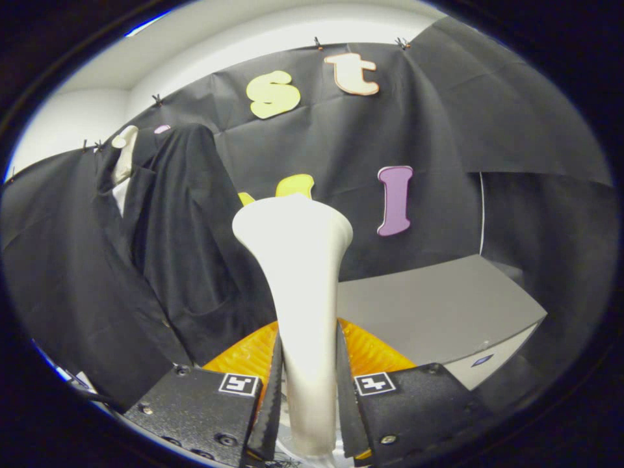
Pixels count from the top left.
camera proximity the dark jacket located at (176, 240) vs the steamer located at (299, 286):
the steamer
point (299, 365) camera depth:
10 cm
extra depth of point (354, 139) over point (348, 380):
61 cm
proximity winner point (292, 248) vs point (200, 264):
point (292, 248)
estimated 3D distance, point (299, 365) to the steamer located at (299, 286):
6 cm
